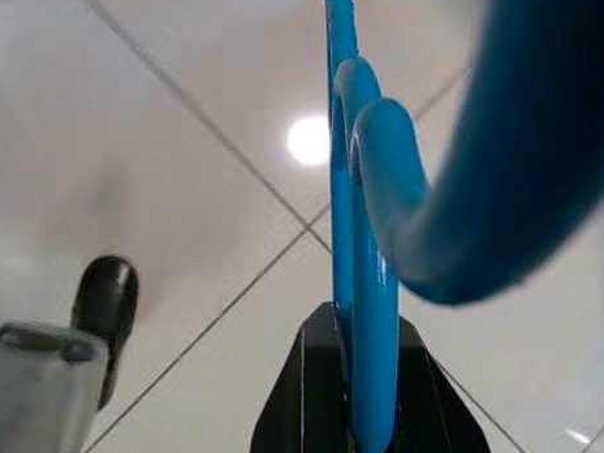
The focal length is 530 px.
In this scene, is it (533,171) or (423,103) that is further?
(423,103)

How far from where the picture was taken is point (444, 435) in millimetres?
67

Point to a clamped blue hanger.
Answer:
[378,190]

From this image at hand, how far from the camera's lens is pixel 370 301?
6.4 cm

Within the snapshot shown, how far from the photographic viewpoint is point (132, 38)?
0.596 m

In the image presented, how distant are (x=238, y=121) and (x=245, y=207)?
0.330ft

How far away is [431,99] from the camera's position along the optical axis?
67.8 cm

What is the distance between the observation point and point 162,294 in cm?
60.6

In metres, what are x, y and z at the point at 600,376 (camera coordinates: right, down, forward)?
(0.443, 0.223, 0.762)

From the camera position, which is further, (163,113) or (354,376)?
(163,113)

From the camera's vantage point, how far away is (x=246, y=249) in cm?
62.6

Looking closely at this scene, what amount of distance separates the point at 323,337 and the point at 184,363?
1.860 feet

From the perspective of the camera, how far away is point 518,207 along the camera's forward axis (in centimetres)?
4.8

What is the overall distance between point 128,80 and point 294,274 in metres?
0.293

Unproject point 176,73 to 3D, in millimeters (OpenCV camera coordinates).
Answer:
(-143, -174, 606)

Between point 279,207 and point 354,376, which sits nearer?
point 354,376

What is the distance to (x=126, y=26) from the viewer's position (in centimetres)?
59.5

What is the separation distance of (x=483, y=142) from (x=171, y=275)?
0.588m
